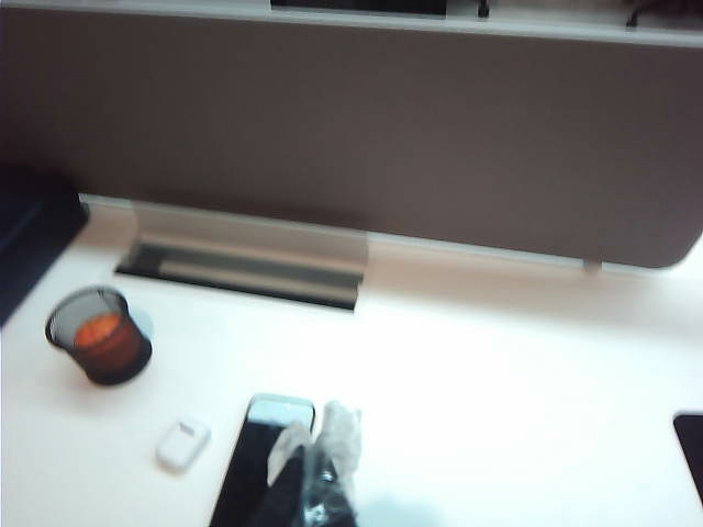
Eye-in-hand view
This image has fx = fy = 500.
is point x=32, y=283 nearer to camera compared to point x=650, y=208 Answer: no
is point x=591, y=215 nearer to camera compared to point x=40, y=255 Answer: yes
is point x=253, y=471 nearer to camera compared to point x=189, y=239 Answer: yes
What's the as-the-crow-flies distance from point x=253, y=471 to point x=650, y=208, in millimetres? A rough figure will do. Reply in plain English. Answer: About 559 millimetres.
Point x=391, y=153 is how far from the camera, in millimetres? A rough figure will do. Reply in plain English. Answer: I'd estimate 624 millimetres.
